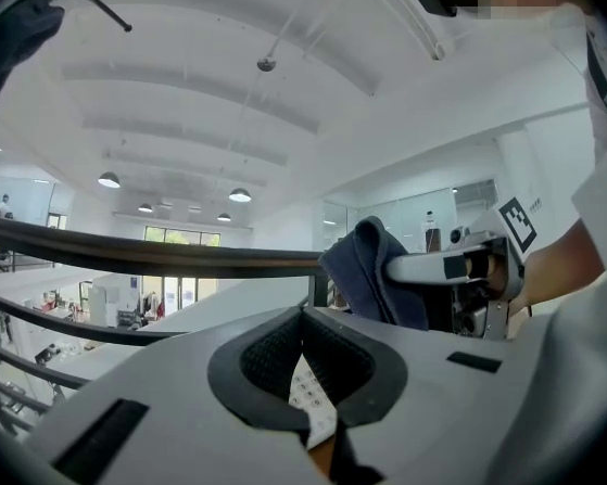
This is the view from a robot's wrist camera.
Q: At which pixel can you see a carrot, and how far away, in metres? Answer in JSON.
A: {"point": null, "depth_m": null}
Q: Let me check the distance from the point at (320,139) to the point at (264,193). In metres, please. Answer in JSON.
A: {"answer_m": 3.59}
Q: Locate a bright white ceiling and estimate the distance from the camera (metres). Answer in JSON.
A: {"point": [277, 115], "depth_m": 3.24}
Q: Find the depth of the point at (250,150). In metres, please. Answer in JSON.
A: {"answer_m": 4.55}
